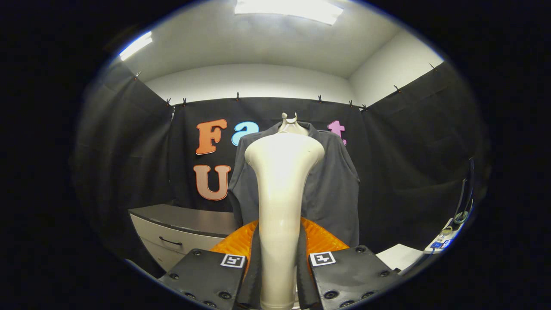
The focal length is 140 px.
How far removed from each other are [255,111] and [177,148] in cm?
83.1

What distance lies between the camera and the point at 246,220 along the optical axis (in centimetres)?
39.5

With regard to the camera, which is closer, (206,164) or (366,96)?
(206,164)

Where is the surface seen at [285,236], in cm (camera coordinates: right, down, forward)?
(0.6, 6.9, 9.6)

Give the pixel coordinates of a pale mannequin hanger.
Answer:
(291,124)

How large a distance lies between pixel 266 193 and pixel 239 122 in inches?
45.91

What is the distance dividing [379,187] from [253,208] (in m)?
1.177

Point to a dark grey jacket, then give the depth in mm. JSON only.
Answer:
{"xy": [331, 185], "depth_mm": 458}

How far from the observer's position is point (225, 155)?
110.3 cm

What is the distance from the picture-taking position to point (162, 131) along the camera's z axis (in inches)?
38.56

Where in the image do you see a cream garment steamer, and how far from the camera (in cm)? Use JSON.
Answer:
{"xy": [280, 193], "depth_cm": 11.7}

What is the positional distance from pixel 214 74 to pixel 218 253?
2.313 m

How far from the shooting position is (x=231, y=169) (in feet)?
3.567

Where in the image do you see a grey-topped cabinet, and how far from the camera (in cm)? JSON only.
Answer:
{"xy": [185, 219], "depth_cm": 46.6}

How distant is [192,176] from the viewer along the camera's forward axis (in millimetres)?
1048

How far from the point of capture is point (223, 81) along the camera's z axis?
1542 mm

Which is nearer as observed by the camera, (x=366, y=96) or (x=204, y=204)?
(x=204, y=204)

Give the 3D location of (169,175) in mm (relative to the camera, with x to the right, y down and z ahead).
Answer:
(-1006, 156, 1015)

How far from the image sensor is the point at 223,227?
0.444 meters

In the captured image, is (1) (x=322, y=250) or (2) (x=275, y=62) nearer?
(1) (x=322, y=250)

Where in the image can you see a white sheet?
(398,256)

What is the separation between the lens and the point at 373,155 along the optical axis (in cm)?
114.7
